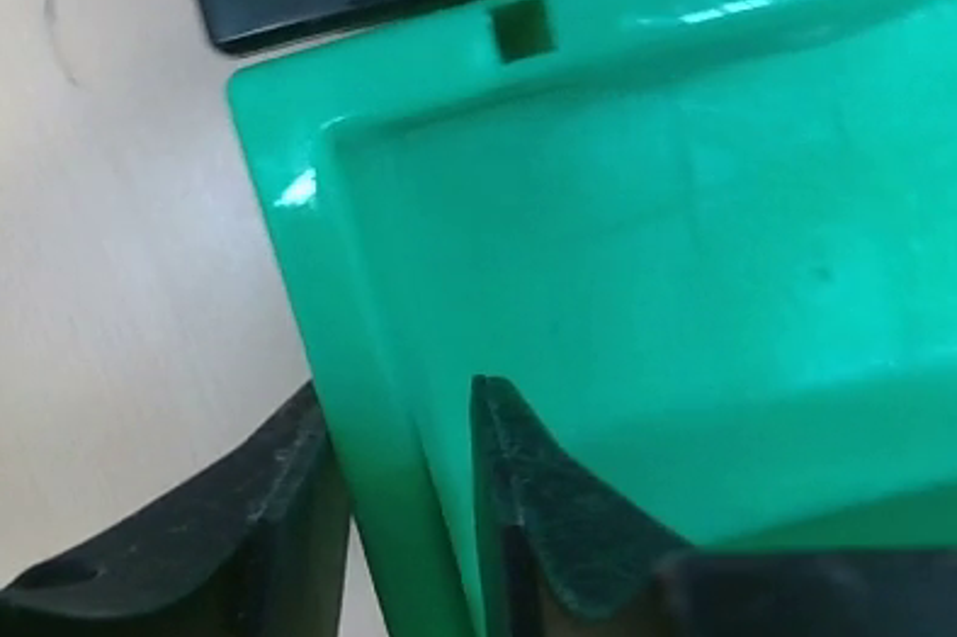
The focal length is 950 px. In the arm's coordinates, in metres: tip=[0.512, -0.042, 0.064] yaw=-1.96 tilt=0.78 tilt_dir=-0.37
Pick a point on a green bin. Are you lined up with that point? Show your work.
Green bin: pixel (370, 297)
Spot straight below the gripper: (411, 389)
Error right in the picture ≈ -0.003 m
Error up in the picture ≈ 0.018 m
Picture right, in the arm's axes = (cos(yaw), sin(yaw)) = (cos(-1.96), sin(-1.96)) = (-0.379, -0.925)
Picture up, in the arm's axes = (-sin(yaw), cos(yaw)) = (0.925, -0.379)
Move = error right × picture right + error up × picture up = -0.003 × (-0.379, -0.925) + 0.018 × (0.925, -0.379) = (0.018, -0.004) m
Goal = tip + move = (0.512, -0.042) + (0.018, -0.004) = (0.530, -0.046) m
Length of the move = √(0.018² + (-0.004)²) = 0.018 m
Lined up (within 0.02 m)? 0.018 < 0.02, so yes
